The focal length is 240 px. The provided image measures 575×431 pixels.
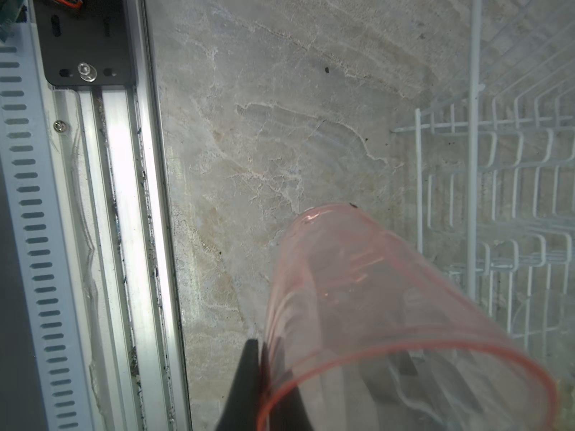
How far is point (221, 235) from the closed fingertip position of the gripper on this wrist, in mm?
160

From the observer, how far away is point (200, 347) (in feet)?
0.805

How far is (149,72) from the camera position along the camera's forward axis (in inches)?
8.31

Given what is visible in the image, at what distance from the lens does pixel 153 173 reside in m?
0.220

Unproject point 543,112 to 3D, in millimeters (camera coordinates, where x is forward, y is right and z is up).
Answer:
(317, 296, 113)

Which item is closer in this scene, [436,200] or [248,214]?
[248,214]

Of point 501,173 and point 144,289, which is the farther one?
point 501,173

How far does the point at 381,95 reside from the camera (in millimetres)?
266

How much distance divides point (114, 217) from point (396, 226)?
294 mm

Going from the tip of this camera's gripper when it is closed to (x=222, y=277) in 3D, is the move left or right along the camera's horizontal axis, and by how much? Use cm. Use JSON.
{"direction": "left", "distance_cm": 5.7}

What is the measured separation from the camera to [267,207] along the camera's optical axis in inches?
9.79

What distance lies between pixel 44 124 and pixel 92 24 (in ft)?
0.303

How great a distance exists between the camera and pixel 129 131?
0.212 m

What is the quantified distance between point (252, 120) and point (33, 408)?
338mm

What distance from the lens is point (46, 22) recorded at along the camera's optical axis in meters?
0.182

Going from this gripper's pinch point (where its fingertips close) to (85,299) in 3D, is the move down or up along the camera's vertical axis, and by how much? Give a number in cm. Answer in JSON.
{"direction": "down", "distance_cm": 2.5}

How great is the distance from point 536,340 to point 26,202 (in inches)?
23.56

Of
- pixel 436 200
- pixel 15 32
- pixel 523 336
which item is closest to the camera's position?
pixel 15 32

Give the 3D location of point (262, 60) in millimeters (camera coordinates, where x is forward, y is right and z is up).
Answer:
(234, -26, 142)

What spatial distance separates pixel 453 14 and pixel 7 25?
16.44 inches

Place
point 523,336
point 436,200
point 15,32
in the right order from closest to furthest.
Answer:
point 15,32 < point 436,200 < point 523,336

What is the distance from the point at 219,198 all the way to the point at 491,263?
13.08 inches

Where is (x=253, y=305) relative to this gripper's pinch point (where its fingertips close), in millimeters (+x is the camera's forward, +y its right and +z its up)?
(161, -26, -40)

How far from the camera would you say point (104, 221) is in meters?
0.212

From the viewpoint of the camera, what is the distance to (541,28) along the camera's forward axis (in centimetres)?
30.4

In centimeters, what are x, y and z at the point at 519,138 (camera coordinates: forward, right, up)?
(31.3, 26.8, 8.5)

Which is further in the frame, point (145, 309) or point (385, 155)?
point (385, 155)
